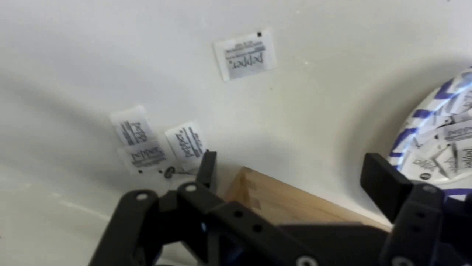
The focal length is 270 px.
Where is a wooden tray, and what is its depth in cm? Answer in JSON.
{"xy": [291, 198], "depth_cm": 22.1}
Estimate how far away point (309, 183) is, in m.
0.240
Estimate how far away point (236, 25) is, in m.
0.174
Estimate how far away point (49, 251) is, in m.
0.249
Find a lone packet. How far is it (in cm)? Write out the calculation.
Location: (245, 55)
Edge pixels: (217, 63), (274, 47)
Size in pixels = √((274 - 217)² + (63 - 47)²) = 59 px
True size ≈ 4.0 cm
Distance from the camera = focal length × true size / size in pixels = 270 × 4.0 / 59 = 18.3 cm
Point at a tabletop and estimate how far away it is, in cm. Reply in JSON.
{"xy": [324, 92], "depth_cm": 20.1}
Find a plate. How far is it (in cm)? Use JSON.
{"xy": [415, 123], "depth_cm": 17.9}
